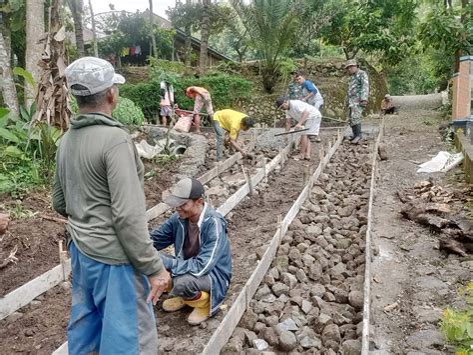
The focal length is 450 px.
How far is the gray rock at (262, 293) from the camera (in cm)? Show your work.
Endpoints: (254, 298), (270, 288)
Physical size ≈ 15.4 cm
Size in pixels = √((270 − 254)² + (298 − 288)²) = 19 px
Depth = focal length × physical size ÷ size in pixels = 450 × 15.4 ÷ 19 = 364.7 cm
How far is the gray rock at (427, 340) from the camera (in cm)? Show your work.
Endpoints: (406, 340), (443, 337)
Physical size ≈ 26.0 cm
Size in pixels = √((443 − 406)² + (340 − 337)²) = 37 px
Depth = focal length × physical size ÷ size in pixels = 450 × 26.0 ÷ 37 = 316.2 cm
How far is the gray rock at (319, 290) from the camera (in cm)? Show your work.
Endpoints: (310, 290), (326, 290)
Physical size ≈ 13.0 cm
Size in pixels = 326 − 310 = 16 px
Depth = focal length × physical size ÷ size in pixels = 450 × 13.0 ÷ 16 = 365.6 cm
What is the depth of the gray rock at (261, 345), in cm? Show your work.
Endpoints: (252, 344), (268, 344)
Physical size ≈ 10.8 cm
Size in pixels = 268 − 252 = 16 px
Depth = focal length × physical size ÷ size in pixels = 450 × 10.8 ÷ 16 = 303.8 cm
